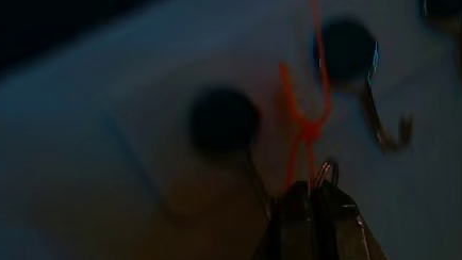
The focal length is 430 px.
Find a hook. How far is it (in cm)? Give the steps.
Pixel: (350, 47)
Opposite edges: (334, 20), (394, 152)
Apparent size = sqrt((394 - 334)^2 + (152 - 20)^2) = 145 px
Real size ≈ 4.4 cm
Distance from the camera = focal length * real size / apparent size = 430 * 4.4 / 145 = 13.0 cm
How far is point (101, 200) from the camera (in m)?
0.107
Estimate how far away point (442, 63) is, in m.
0.135
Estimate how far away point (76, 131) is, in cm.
10.5
